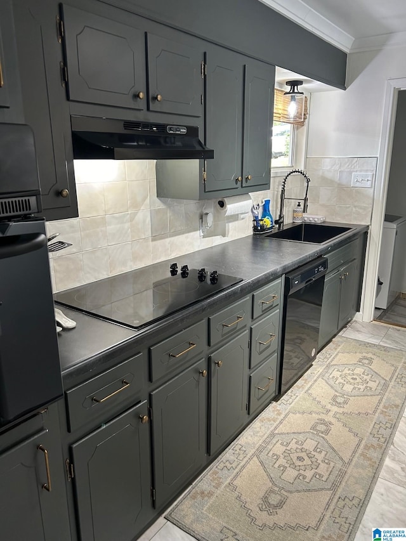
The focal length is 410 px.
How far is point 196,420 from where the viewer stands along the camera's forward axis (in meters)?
1.88

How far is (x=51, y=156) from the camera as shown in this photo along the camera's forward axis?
1421mm

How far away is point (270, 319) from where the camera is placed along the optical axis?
7.91 feet

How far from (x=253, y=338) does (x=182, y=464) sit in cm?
75

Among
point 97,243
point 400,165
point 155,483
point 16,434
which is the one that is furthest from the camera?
point 400,165

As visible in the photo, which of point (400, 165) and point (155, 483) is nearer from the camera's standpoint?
point (155, 483)

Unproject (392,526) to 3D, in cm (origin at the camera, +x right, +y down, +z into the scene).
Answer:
(84, 113, 179)

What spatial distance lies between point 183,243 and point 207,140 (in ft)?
2.35

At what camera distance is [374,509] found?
74.1 inches

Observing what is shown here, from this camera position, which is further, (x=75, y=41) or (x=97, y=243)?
(x=97, y=243)

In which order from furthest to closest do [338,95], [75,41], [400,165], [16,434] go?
[400,165], [338,95], [75,41], [16,434]

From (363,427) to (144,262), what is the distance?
65.1 inches

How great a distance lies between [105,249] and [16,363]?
114 centimetres

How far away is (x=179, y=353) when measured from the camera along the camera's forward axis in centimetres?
170

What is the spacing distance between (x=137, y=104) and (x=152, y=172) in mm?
613

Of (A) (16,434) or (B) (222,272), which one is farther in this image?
(B) (222,272)

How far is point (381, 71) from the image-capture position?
11.2ft

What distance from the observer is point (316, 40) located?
116 inches

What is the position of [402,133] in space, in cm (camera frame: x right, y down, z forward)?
(222, -153, 451)

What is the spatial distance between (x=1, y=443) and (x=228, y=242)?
2.15 metres

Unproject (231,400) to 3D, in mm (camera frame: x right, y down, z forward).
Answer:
(150, 692, 2154)

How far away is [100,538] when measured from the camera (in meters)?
1.47

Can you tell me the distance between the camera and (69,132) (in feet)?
4.81
